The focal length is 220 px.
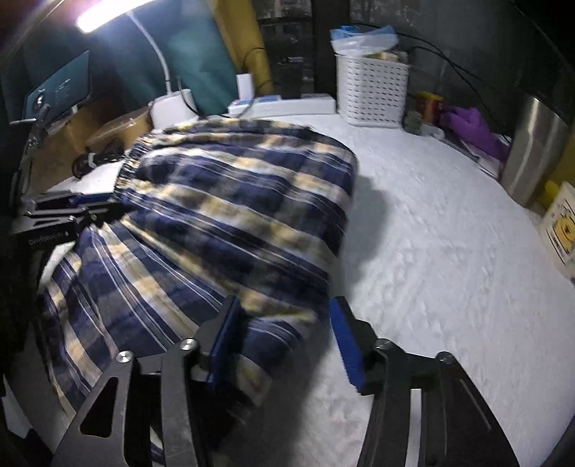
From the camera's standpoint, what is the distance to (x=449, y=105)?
0.270 m

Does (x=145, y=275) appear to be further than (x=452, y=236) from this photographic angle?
No

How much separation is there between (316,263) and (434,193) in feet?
0.563

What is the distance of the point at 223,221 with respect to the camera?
0.410ft

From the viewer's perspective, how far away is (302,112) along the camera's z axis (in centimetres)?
34.0

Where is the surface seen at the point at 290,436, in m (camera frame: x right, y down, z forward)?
(0.003, 0.099, 0.084)

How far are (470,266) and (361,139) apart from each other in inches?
8.68

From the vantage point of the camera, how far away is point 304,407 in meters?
0.094

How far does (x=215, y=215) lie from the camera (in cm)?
12.8

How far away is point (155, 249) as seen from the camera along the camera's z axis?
0.140 m

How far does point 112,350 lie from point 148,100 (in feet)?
1.623

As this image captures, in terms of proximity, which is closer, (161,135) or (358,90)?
(161,135)

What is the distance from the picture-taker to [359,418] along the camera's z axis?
8.7 cm

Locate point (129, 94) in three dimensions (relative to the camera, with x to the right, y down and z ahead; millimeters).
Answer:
(-348, -341, 311)

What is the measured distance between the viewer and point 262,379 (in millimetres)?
84

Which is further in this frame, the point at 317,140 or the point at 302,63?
the point at 302,63

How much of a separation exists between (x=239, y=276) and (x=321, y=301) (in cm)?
4.7
